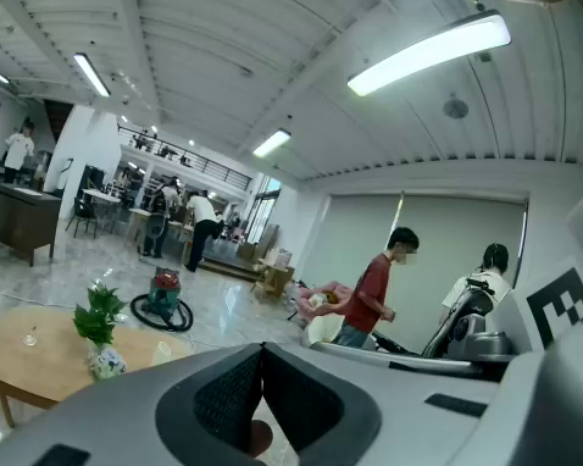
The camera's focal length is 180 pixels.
Operator: Which is the closer of the two, point (410, 297) or point (277, 308)?
Robot: point (410, 297)
Operator: Now find how far point (418, 167) is from point (315, 247). (in m) A rough figure will do. Digits only.
Robot: 2.5
Operator: Check whether the distance from the camera to point (239, 116) exceeds 5 meters. True or false?
Robot: false
Operator: Tell me the distance from the viewpoint to point (405, 284). (in m) A rough figure will do. Digits only.
Robot: 2.4
Operator: Say how far point (405, 284) is from point (234, 104). (in m) A rough figure will do. Digits only.
Robot: 3.6
